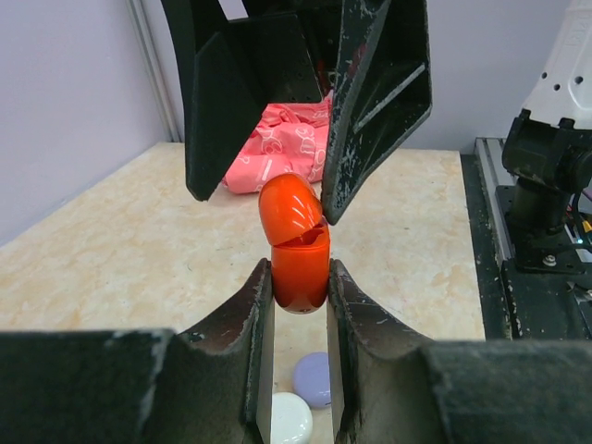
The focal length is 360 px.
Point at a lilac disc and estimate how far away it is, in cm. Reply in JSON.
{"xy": [311, 384], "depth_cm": 31.1}
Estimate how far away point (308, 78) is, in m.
0.189
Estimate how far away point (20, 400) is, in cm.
3.1
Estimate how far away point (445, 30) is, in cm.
65.1
